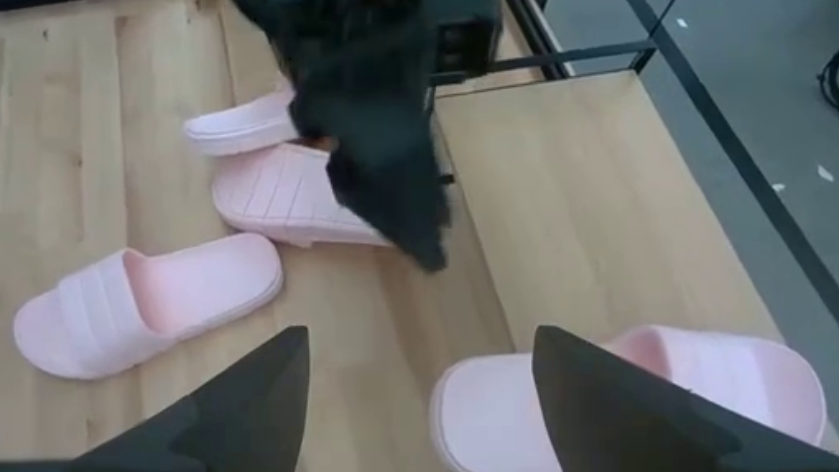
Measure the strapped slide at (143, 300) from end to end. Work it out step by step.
Actual span ≈ 24.1 cm
Edges: (25, 355), (269, 243)
Span in the image = √((269 − 25)² + (355 − 243)²) = 268 px
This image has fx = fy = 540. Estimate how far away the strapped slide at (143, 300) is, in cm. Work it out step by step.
Distance from the camera = focal length × actual span / span in the image = 540 × 24.1 / 268 = 48.6 cm
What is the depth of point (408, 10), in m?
0.205
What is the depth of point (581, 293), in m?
0.395
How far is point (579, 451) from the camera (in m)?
0.089
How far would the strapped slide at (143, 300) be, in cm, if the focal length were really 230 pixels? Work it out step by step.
Distance from the camera = focal length × actual span / span in the image = 230 × 24.1 / 268 = 20.7 cm
